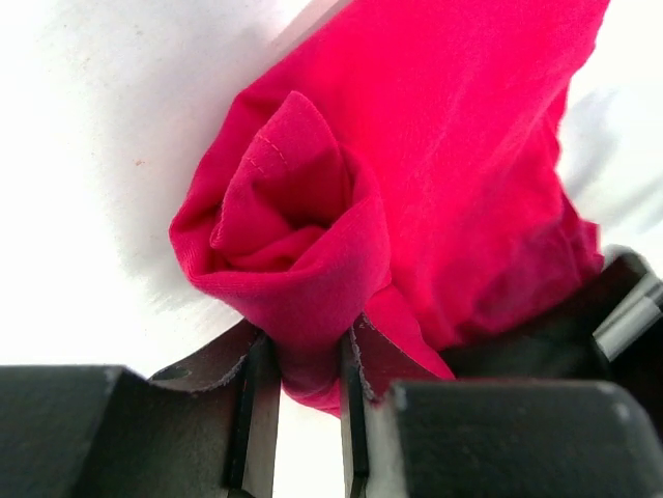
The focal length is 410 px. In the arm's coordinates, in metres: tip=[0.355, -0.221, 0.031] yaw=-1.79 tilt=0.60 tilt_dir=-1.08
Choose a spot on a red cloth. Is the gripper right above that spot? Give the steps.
Red cloth: at (300, 189)
Spot straight below the gripper: (290, 269)
Gap right in the picture: about -0.005 m (measured in the arm's xy plane; from this camera angle, the point appears right of the landing spot)
Gap up in the picture: about 0.044 m
Picture right, in the arm's axes = (cos(yaw), sin(yaw)) = (cos(-1.79), sin(-1.79)) = (-0.217, -0.976)
Picture up, in the arm's axes = (-sin(yaw), cos(yaw)) = (0.976, -0.217)
Move = gap right * picture right + gap up * picture up = -0.005 * (-0.217, -0.976) + 0.044 * (0.976, -0.217) = (0.044, -0.005) m
Goal = tip + move = (0.355, -0.221) + (0.044, -0.005) = (0.399, -0.226) m
Distance to move = sqrt(0.044^2 + (-0.005)^2) = 0.044 m
Lined up (within 0.02 m)? 0.044 >= 0.02, so no
